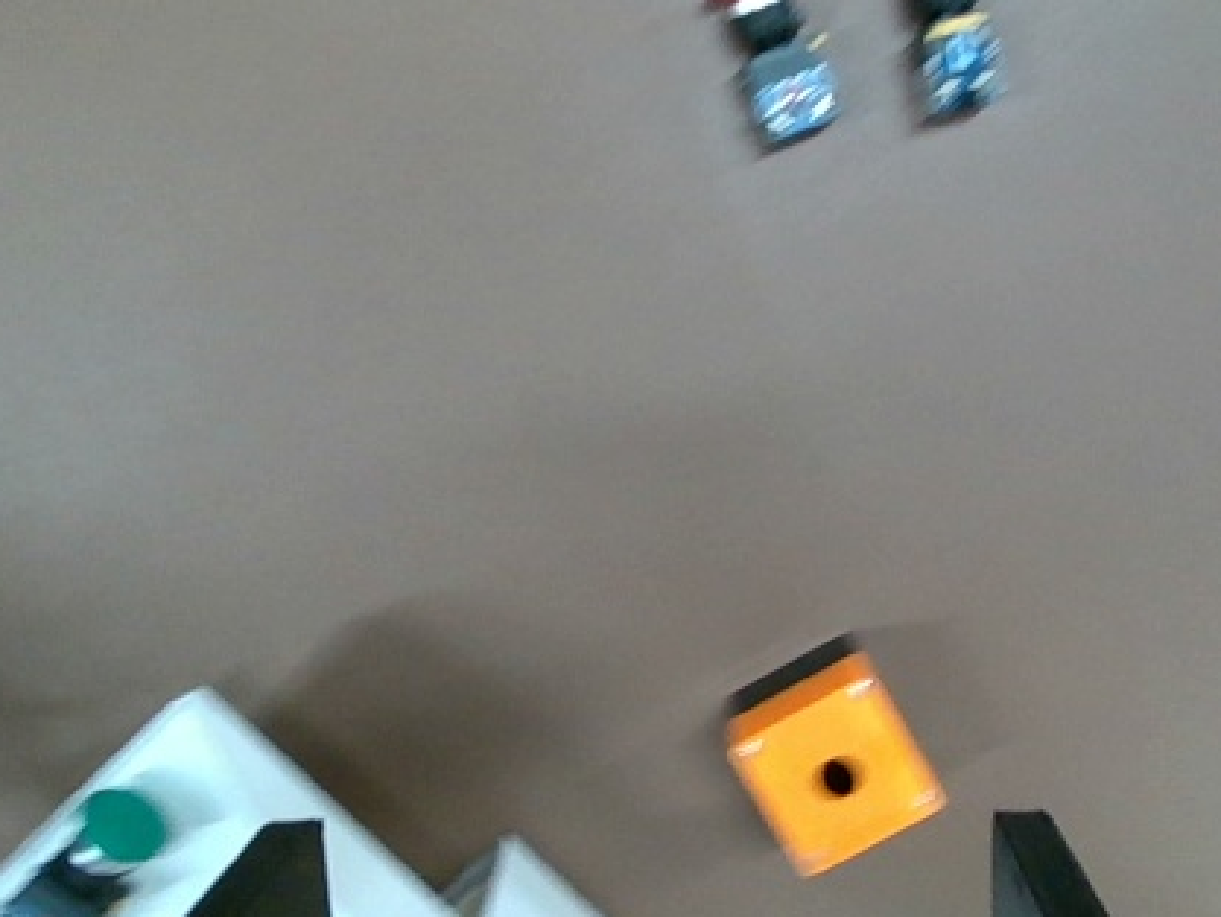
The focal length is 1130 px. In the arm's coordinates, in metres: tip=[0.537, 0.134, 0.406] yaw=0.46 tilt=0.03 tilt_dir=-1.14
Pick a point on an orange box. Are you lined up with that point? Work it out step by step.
Orange box: at (828, 757)
Where the gripper would land: (705, 424)
Gap right in the picture ≈ 0.056 m
Gap up in the picture ≈ -0.151 m
Picture right, in the arm's axes = (cos(yaw), sin(yaw)) = (cos(0.46), sin(0.46)) = (0.896, 0.444)
Picture up, in the arm's axes = (-sin(yaw), cos(yaw)) = (-0.444, 0.896)
Move = gap right × picture right + gap up × picture up = 0.056 × (0.896, 0.444) + (-0.151) × (-0.444, 0.896) = (0.117, -0.110) m
New position = tip + move = (0.537, 0.134) + (0.117, -0.110) = (0.654, 0.024) m
Distance to move = √(0.117² + (-0.110)²) = 0.161 m
Lined up (within 0.02 m)? 0.161 ≥ 0.02, so no
